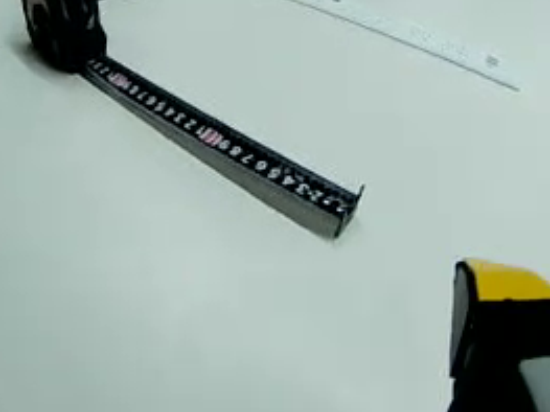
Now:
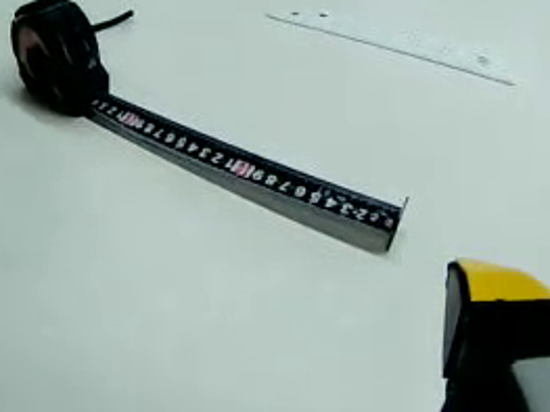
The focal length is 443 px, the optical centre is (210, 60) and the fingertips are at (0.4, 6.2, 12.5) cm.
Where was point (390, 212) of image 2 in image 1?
[346, 197]
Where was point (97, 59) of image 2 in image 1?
[96, 21]
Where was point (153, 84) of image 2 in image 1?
[155, 52]
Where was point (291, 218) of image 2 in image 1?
[250, 192]
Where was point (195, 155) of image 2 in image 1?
[171, 120]
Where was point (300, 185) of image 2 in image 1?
[261, 159]
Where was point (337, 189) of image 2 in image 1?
[297, 168]
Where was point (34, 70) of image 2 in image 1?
[38, 26]
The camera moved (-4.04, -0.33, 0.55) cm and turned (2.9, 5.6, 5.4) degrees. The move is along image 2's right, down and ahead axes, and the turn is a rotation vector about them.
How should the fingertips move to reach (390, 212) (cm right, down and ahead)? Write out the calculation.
Same point in image 1: (346, 197)
Lens distortion: too large to triangulate
Depth by eye ≈ 22.3 cm
Right of the camera ≈ 10.0 cm
Down from the camera ≈ 8.5 cm
Offset = (right, down, depth) - fingertips = (10.0, 8.5, 22.3) - (0.4, 6.2, 12.5) = (9.6, 2.3, 9.8) cm
If I closed now, would that point be between the fingertips? no
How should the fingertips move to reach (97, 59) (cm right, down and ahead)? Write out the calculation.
Same point in image 1: (96, 21)
Lens distortion: small
With the camera's turn undone = (96, 21) rotated by (-2.9, -5.6, -5.4) degrees = (47, 56)
Shift in x = 47 - 97 = -50 px
Pixels from centre = 47 - 210 = -163 px
Depth = (focal length × move right - pixels from centre × move ahead) / shift = (443 × (-4.04) - (-163) × 0.55) / (-50) = (-1789.72 - (-89.65)) / (-50) = -1700.07 / (-50) = 34.0 cm
Right of the camera ≈ -8.9 cm
Down from the camera ≈ 0.0 cm
Offset = (right, down, depth) - fingertips = (-8.9, 0.0, 34.0) - (0.4, 6.2, 12.5) = (-9.3, -6.2, 21.5) cm
If I closed now, would that point be between the fingertips? no
